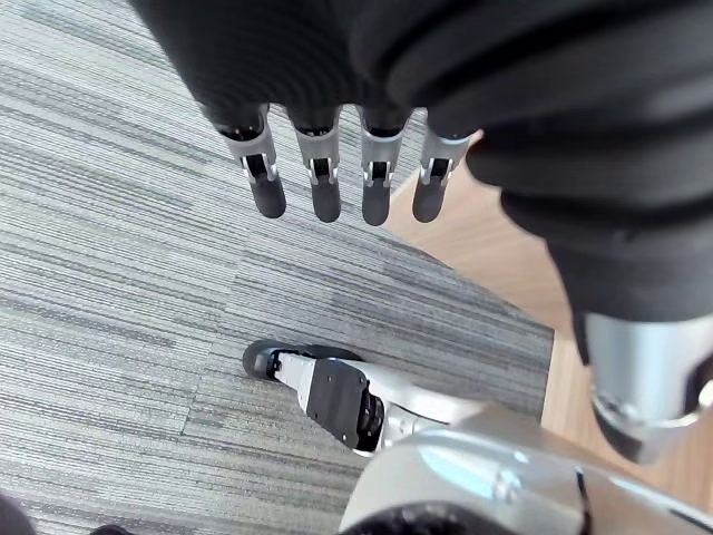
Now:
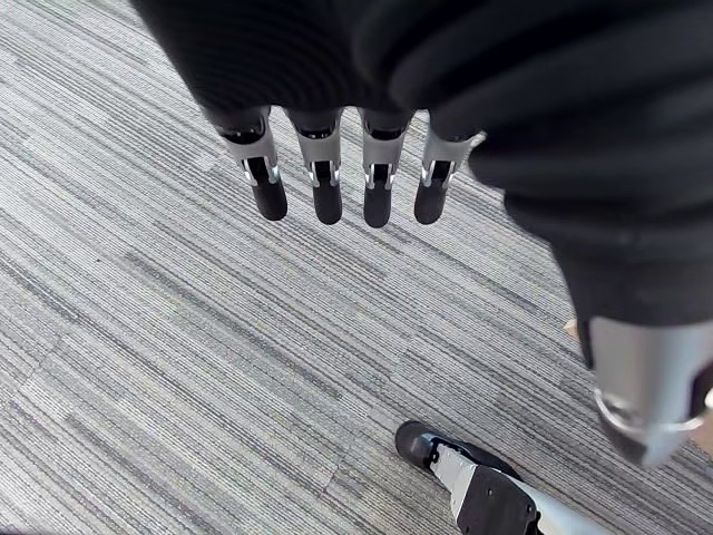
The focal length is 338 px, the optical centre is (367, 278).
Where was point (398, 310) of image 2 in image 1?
[216, 239]
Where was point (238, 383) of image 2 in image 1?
[45, 365]
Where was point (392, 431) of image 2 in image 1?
[239, 358]
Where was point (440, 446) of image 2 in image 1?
[281, 355]
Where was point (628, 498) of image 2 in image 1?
[448, 346]
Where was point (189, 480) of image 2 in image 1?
[24, 476]
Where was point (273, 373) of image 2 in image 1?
[85, 343]
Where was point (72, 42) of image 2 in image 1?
out of view
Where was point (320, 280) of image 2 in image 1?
[112, 227]
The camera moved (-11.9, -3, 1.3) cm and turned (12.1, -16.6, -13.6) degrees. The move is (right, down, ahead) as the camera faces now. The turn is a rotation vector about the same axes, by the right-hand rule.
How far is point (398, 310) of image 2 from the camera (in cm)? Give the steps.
In image 1: (216, 239)
Lens distortion: small
Corrected for the turn = (216, 239) rotated by (-12.1, 16.6, 13.6) degrees = (327, 290)
Disparity in x = 327 - 398 = -71 px
Pixels from centre = 327 - 367 = -40 px
Depth = (focal length × move right - pixels from centre × move ahead) / disparity = (338 × (-11.9) - (-40) × 1.3) / (-71) = (-4022.2 - (-52)) / (-71) = -3970.2 / (-71) = 55.9 cm
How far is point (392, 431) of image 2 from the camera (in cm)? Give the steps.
In image 1: (239, 358)
Lens distortion: small
Corrected for the turn = (239, 358) rotated by (-12.1, 16.6, 13.6) degrees = (314, 408)
Disparity in x = 314 - 392 = -78 px
Pixels from centre = 314 - 367 = -53 px
Depth = (focal length × move right - pixels from centre × move ahead) / disparity = (338 × (-11.9) - (-53) × 1.3) / (-78) = (-4022.2 - (-68.9)) / (-78) = -3953.3 / (-78) = 50.7 cm
